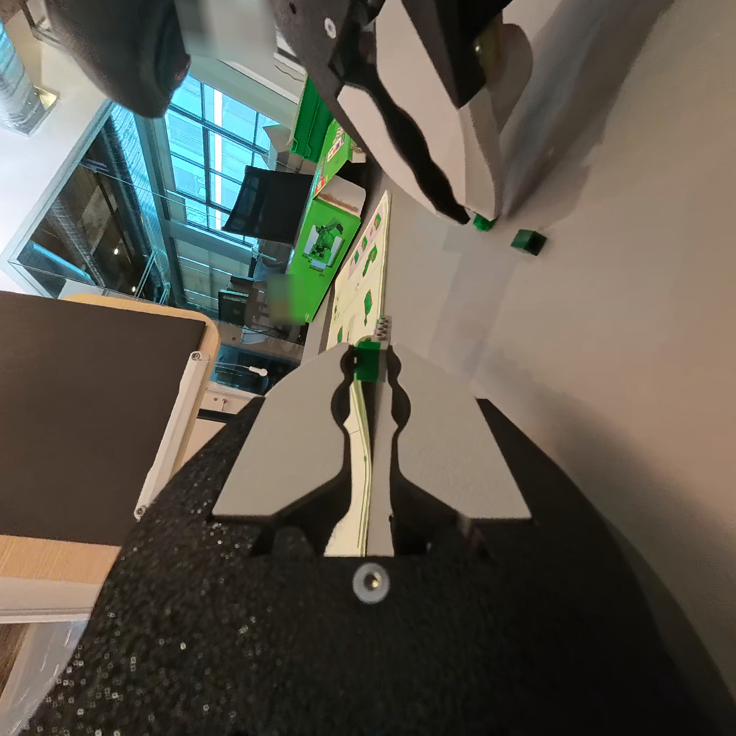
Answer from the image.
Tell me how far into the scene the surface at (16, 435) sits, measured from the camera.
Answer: 36.4 cm
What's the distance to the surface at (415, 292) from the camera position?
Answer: 23.6 cm
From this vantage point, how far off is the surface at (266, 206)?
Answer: 133.7 cm
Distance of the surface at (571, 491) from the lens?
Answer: 6.8 cm
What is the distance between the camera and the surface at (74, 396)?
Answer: 38.7 cm
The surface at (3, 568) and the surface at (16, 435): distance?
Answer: 14.1 cm
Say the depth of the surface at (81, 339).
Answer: 41.4 cm
